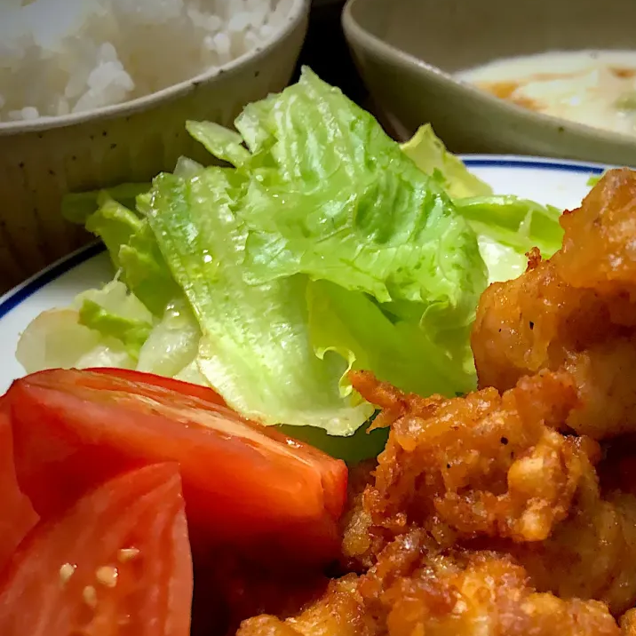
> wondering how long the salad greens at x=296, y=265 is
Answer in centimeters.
11.6 centimeters.
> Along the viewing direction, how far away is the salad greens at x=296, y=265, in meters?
0.310 meters.
